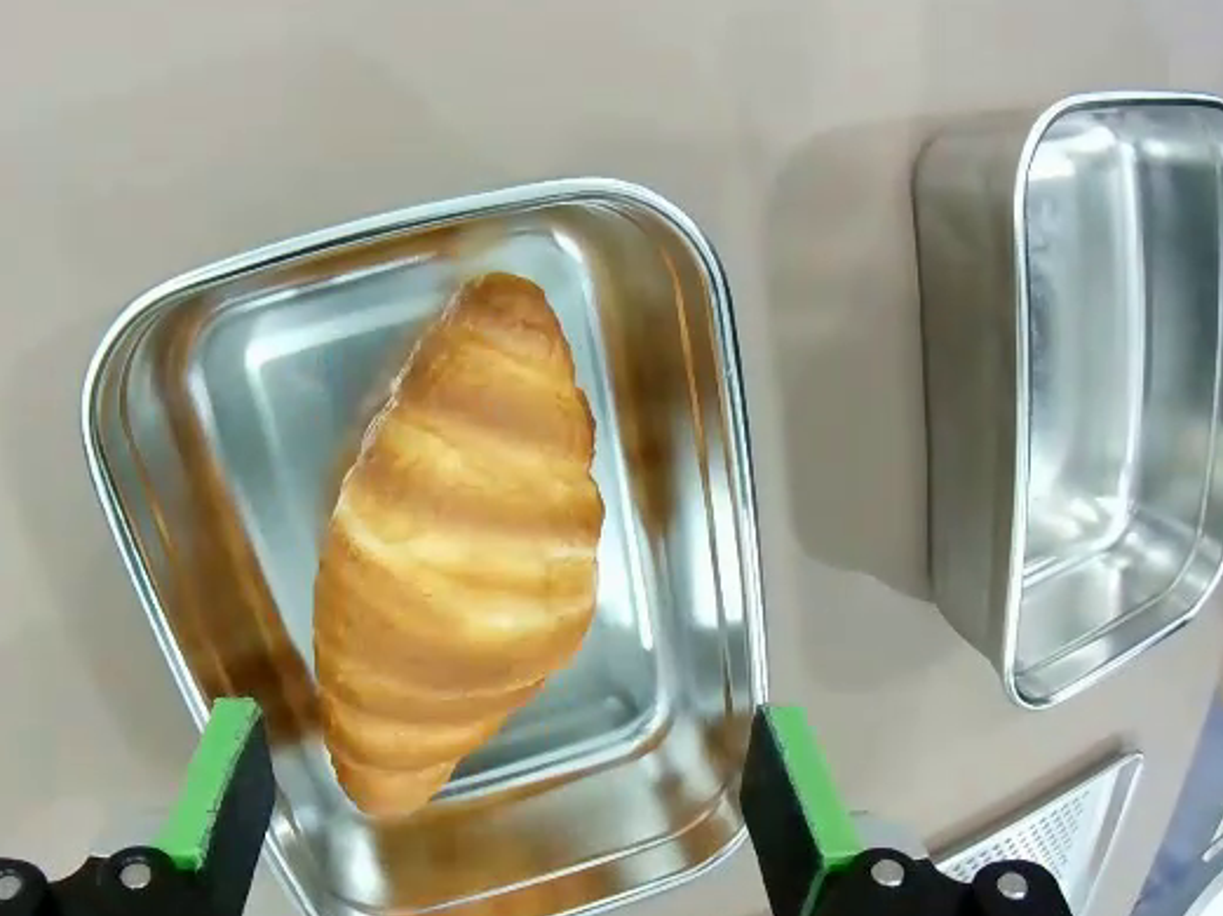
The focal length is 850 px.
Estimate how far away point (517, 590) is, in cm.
18.5
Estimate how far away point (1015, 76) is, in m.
0.212
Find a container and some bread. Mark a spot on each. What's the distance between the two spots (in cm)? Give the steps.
Container: pixel (238, 381), depth: about 20.0 cm
Bread: pixel (456, 555), depth: about 18.1 cm
Gap in the image plane: about 6.8 cm
Depth gap = 20.0 - 18.1 = 1.9 cm
Total distance = sqrt(gap in the image plane^2 + depth gap^2) = sqrt(6.8^2 + 1.9^2) = 7.1 cm
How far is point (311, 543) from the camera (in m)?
0.218
